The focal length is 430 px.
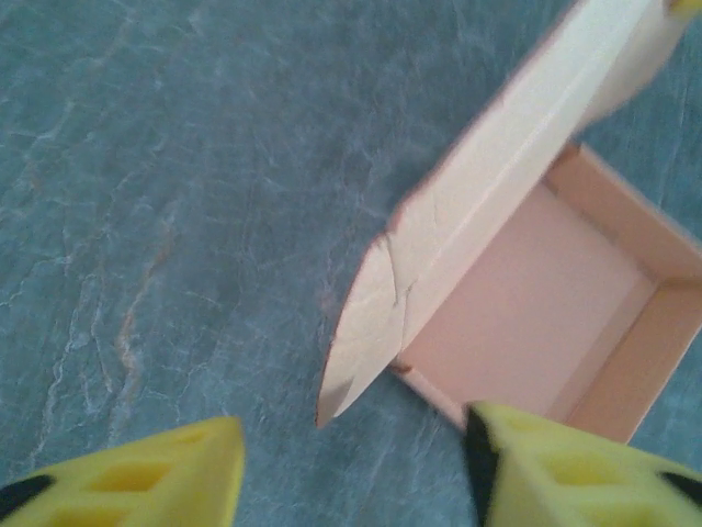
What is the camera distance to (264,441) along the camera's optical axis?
229 mm

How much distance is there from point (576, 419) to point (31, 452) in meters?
0.291

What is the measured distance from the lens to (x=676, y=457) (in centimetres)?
24.1

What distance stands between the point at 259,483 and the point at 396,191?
182 mm

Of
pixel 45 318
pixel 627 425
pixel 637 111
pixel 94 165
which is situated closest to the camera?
pixel 627 425

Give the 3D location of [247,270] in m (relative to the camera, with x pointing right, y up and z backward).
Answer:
(-0.057, -0.004, -0.250)

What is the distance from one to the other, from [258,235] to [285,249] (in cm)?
1.8

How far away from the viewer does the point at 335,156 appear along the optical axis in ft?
0.888

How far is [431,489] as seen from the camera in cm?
22.9

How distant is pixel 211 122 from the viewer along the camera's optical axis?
0.887ft

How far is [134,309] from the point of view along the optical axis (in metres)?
0.241

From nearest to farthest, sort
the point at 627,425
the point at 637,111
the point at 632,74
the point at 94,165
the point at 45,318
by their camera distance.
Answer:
the point at 632,74 < the point at 627,425 < the point at 45,318 < the point at 94,165 < the point at 637,111

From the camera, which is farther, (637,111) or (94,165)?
(637,111)

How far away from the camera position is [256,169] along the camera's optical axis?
26.5cm

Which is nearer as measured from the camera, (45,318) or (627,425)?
(627,425)

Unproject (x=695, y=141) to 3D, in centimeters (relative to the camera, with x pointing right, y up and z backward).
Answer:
(23.8, 8.4, -29.1)

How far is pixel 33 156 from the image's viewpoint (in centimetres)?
25.7

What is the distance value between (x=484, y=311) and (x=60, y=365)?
23.8 centimetres

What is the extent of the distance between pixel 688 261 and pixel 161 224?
298 mm

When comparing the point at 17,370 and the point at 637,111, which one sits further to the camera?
the point at 637,111

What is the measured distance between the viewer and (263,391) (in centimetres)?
23.5

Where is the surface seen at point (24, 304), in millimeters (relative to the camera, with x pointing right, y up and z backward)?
(-178, -22, -237)

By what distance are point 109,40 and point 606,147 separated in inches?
13.20
